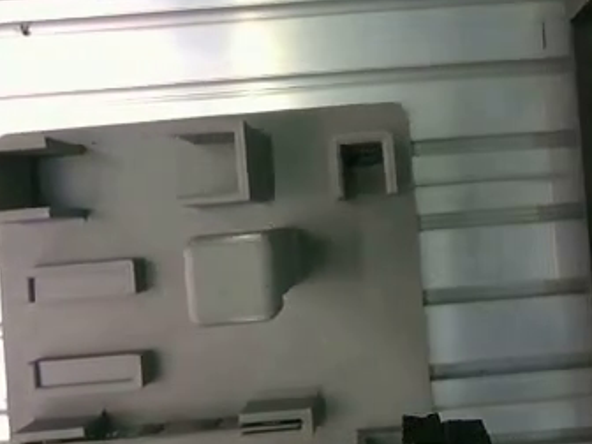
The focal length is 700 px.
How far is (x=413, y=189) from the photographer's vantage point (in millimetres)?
362

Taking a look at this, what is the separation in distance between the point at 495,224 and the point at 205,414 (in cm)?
18.0

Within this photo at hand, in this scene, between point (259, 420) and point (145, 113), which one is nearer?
point (259, 420)

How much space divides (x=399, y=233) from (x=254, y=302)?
150 millimetres

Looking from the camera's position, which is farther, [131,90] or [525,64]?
[131,90]

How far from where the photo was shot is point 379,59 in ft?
1.21

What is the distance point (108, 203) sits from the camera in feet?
1.24

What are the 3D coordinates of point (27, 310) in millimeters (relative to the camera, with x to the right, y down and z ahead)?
(-136, 45, 385)

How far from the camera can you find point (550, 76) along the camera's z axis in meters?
0.35

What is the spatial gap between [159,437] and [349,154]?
6.89 inches

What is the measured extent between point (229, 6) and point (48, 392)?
0.715 feet

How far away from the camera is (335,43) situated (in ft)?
1.21

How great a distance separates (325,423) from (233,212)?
0.390 feet

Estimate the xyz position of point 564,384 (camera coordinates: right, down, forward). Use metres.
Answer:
(0.142, 0.087, 0.357)

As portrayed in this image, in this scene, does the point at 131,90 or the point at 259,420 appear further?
the point at 131,90

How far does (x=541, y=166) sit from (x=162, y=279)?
20.7 cm

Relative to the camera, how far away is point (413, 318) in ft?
1.19

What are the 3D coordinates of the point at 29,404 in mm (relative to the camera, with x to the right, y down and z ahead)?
(-135, 93, 385)

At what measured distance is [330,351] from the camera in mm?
367

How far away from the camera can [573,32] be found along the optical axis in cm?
33.7

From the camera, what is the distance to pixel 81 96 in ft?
1.28
